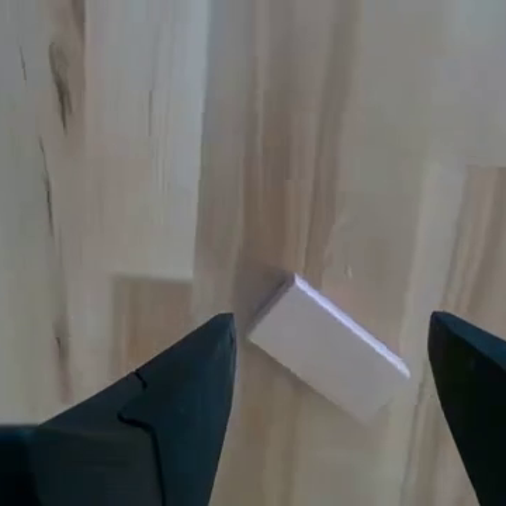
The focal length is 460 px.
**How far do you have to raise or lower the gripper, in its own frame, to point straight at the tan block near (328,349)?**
It's 4.3 centimetres down in the gripper's frame.

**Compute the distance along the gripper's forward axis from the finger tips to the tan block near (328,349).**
6.0 centimetres or so.

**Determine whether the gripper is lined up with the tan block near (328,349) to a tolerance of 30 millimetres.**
no

